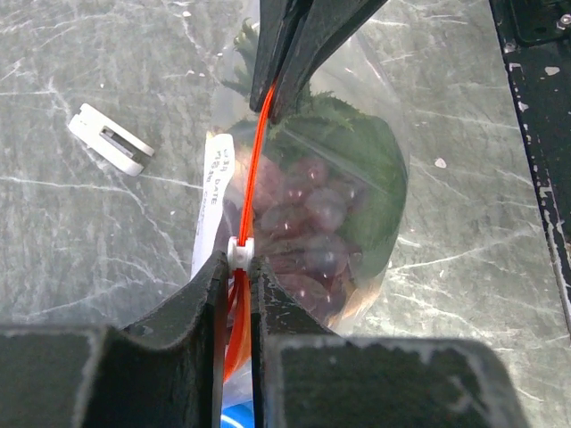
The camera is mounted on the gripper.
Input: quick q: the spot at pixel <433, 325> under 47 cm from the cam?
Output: yes
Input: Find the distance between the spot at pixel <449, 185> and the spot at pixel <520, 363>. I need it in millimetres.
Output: 162 mm
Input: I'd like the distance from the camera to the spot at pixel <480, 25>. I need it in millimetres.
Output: 391 mm
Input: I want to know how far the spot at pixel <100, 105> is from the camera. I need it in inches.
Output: 17.7 in
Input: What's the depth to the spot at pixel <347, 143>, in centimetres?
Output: 19.8 cm
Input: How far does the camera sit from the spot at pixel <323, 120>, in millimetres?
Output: 194 mm
